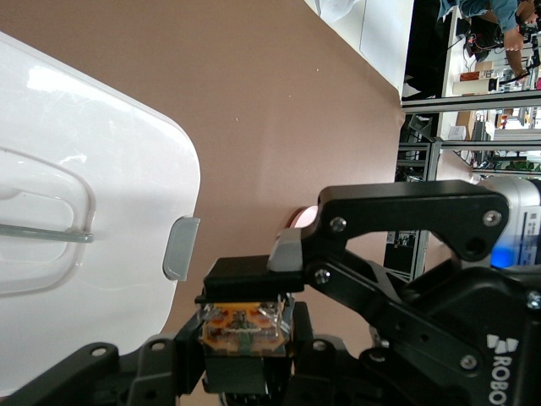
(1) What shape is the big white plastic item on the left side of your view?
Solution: Rectangular with rounded corners
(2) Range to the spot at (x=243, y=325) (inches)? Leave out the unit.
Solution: 4.9
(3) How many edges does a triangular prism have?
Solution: A triangular prism has nine edges.
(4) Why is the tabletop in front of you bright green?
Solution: The tabletop isn't green; it's brown.
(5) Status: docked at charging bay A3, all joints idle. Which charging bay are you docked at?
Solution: I'm docked at charging bay A3.
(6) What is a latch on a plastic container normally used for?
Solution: It is used to hold the lid firmly shut.
